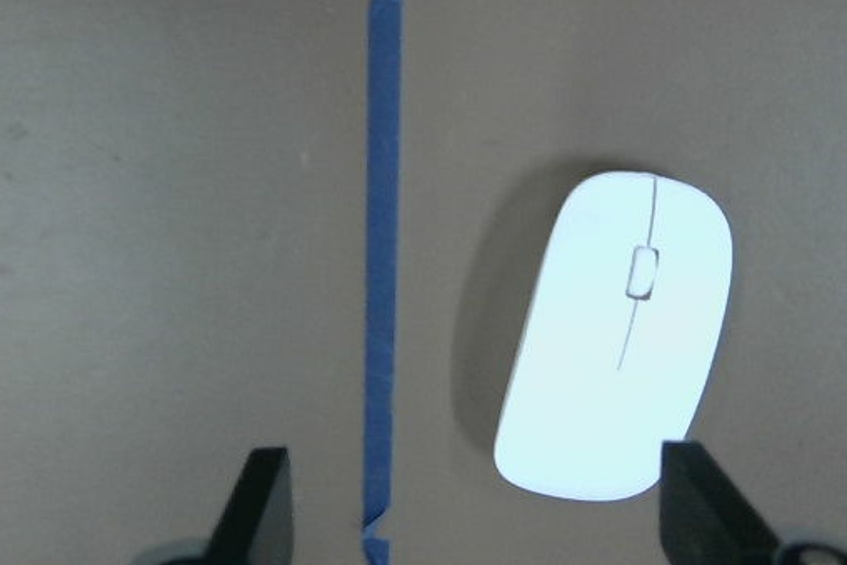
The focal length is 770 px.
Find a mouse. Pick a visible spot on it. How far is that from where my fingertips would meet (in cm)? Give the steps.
Where the fingertips would meet: at (474, 481), depth: about 16.0 cm
Mouse: at (632, 289), depth: about 23.1 cm
Ahead = object depth - fingertip depth = 23.1 - 16.0 = 7.1 cm
Right of the fingertips: about 5.2 cm
Down from the fingertips: about -3.1 cm
Straight-line distance = sqrt(ahead^2 + right^2 + down^2) = sqrt(7.1^2 + 5.2^2 + (-3.1)^2) = 9.3 cm
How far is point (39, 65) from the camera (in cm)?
22.7
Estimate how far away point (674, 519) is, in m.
0.14
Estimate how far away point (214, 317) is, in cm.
24.9
